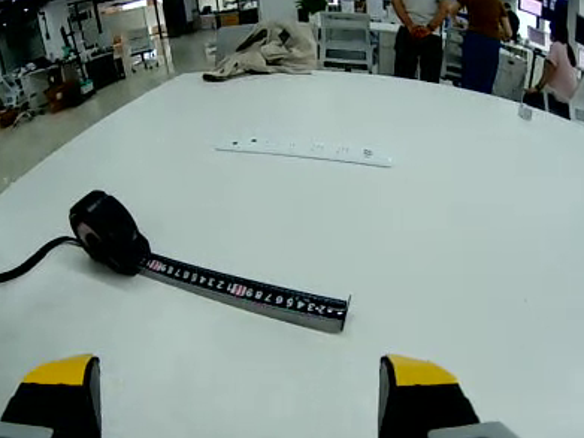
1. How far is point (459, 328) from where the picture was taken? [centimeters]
About 26.0 centimeters from the camera.
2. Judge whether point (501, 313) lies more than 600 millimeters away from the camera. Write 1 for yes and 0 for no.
0
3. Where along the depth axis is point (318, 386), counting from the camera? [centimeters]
Approximately 22.6 centimeters.
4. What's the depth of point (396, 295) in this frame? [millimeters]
Estimated at 294 millimeters.
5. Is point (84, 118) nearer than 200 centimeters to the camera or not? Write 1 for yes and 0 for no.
0
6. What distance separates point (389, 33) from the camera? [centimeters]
Roughly 252.7 centimeters.
